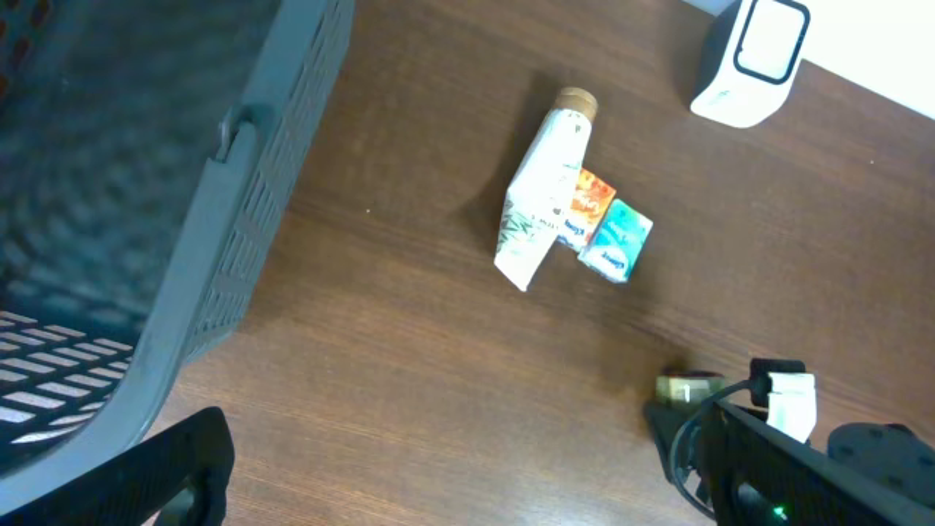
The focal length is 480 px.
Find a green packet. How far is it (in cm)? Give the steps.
Location: (611, 253)
Opposite edges: (600, 273), (638, 212)
Size in the image = √((638 - 600)² + (273 - 212)²) = 72 px
True size ≈ 7.7 cm
Depth = focal length × true size / size in the image = 480 × 7.7 / 72 = 51.3 cm
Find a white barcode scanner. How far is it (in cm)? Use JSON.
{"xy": [751, 56], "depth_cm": 51.3}
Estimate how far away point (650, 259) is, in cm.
53.1
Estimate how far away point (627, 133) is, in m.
0.55
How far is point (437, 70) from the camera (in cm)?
50.7
